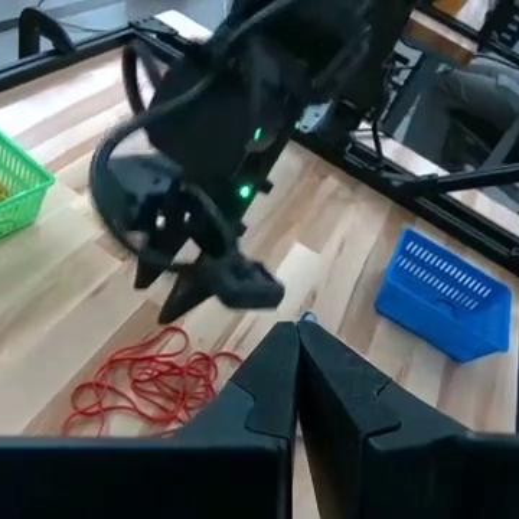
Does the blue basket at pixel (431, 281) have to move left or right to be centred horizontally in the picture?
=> left
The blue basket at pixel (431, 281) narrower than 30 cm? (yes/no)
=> Yes.
